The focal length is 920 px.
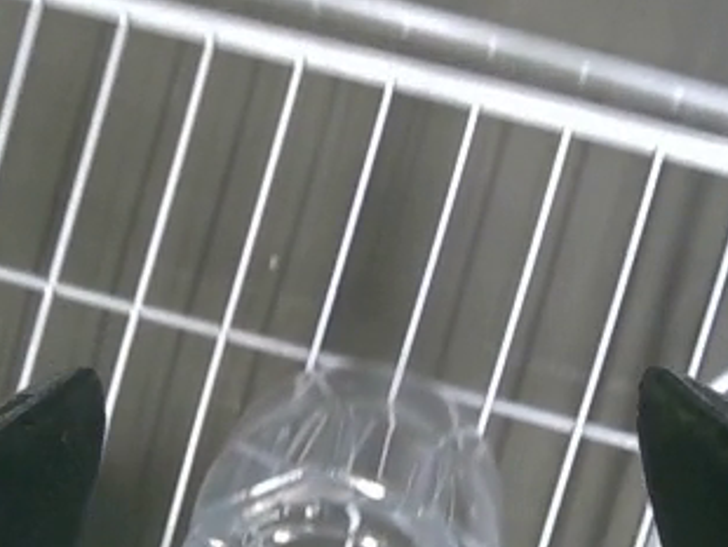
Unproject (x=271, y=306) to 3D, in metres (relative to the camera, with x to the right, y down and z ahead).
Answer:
(-0.031, 0.011, 0.312)

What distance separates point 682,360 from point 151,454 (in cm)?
18.1

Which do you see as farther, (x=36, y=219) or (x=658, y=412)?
(x=36, y=219)

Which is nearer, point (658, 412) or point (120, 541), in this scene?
point (658, 412)

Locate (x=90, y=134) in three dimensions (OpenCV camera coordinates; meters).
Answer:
(-0.092, -0.047, 0.311)

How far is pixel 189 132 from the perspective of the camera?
1.023 feet

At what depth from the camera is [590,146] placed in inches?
11.95

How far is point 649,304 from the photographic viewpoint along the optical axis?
30.3 centimetres

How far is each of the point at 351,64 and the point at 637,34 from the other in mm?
96

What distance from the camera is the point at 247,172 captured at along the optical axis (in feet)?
1.022

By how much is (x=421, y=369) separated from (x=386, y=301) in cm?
2.6

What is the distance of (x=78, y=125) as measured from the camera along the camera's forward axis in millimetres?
315

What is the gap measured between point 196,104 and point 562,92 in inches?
4.83

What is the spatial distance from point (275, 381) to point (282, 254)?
43 mm

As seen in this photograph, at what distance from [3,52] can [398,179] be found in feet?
0.466

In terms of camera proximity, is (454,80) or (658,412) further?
(454,80)

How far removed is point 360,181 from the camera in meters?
0.308

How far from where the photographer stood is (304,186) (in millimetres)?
310

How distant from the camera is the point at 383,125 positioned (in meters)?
0.308

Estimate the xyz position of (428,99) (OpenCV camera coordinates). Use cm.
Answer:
(2.2, -5.8, 30.7)

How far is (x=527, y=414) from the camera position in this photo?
30.5cm
